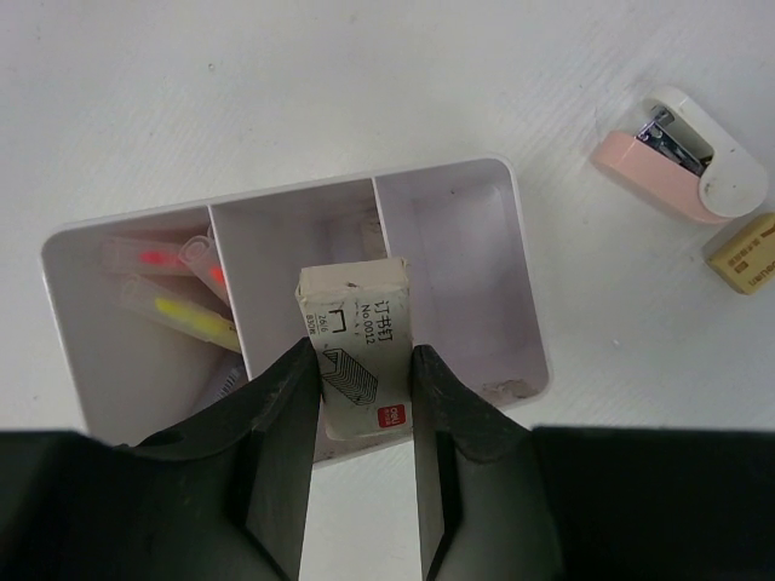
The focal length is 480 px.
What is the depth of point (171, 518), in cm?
5.4
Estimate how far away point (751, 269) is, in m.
0.21
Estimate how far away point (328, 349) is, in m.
0.13
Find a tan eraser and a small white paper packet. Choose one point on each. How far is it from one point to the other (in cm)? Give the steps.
Tan eraser: at (744, 251), depth ≈ 20.9 cm
Small white paper packet: at (355, 338), depth ≈ 12.9 cm
Gap across the image ≈ 17.2 cm
Depth gap = 20.9 - 12.9 = 8.0 cm
Total distance = √(gap across the image² + depth gap²) = √(17.2² + 8.0²) = 19.0 cm
